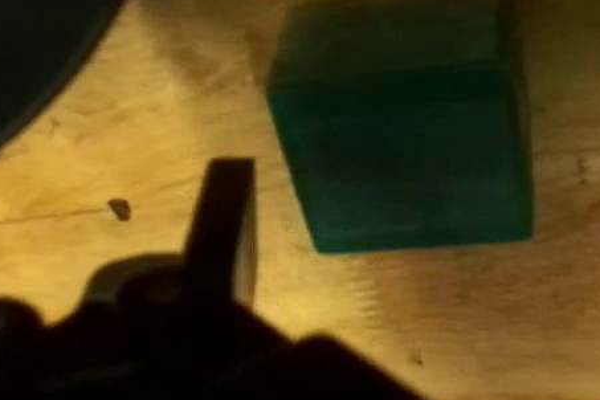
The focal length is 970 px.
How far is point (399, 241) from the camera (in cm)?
17.1
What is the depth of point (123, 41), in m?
0.184
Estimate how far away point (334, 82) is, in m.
0.155
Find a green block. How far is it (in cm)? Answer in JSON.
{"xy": [396, 72], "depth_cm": 15.2}
